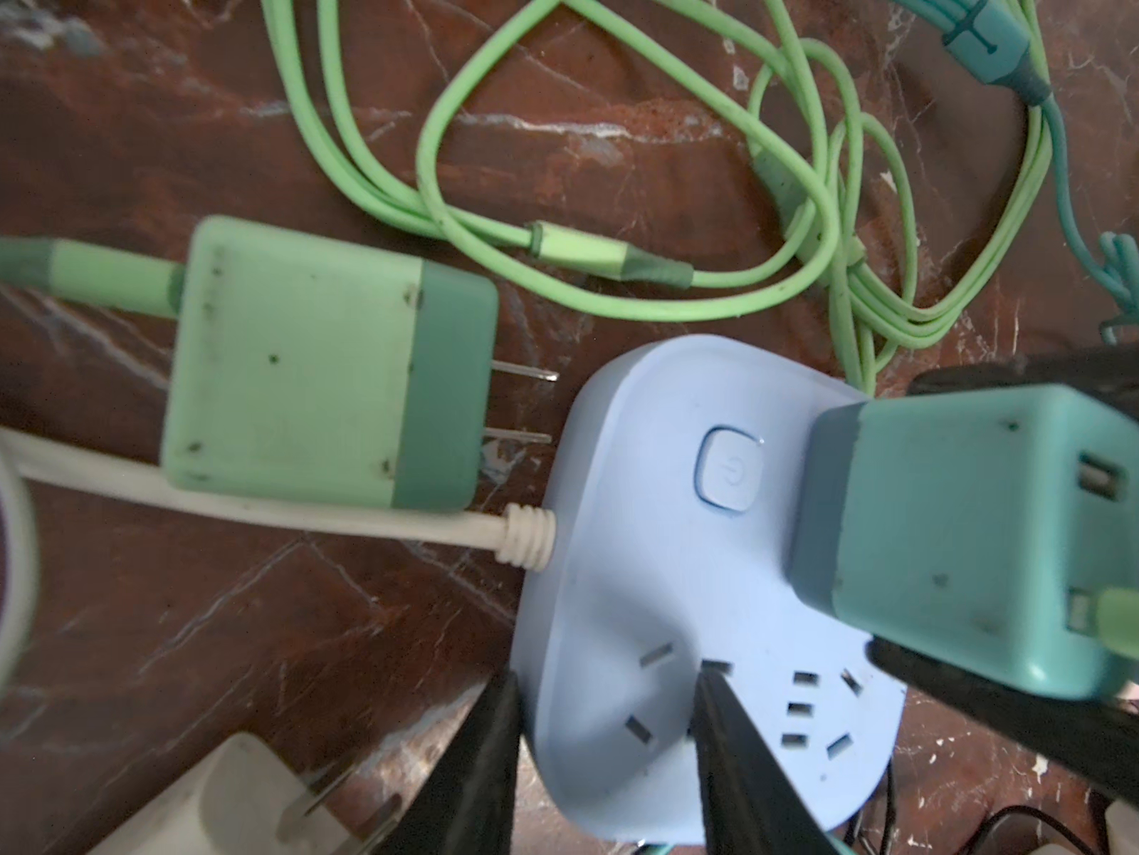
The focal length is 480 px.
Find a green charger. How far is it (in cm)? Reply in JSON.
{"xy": [334, 343], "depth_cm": 7.7}
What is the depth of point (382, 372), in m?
0.080
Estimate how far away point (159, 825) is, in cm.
7.5
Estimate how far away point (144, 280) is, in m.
0.073
